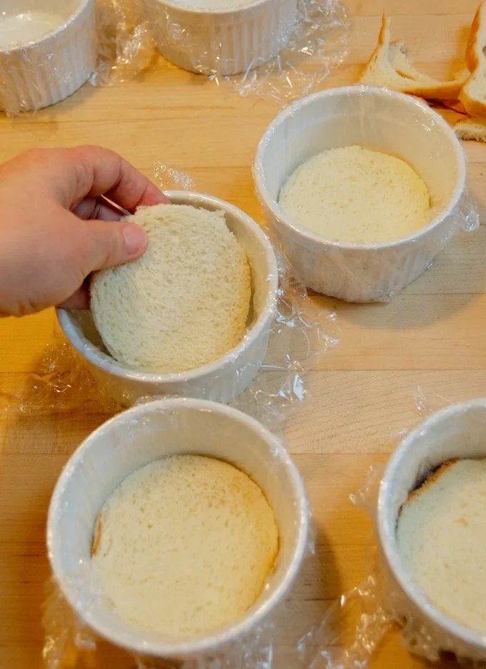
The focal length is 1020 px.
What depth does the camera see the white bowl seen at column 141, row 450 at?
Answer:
Approx. 16.2 inches.
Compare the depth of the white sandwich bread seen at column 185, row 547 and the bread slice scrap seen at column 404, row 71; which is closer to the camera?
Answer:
The white sandwich bread.
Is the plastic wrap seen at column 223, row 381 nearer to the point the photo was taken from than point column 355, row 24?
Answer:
Yes.
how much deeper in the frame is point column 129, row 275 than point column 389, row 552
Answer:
Approx. 2.4 inches.
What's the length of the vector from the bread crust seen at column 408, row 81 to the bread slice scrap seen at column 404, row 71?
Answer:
Approx. 0.4 inches.
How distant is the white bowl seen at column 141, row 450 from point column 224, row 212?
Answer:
Approx. 4.5 inches.
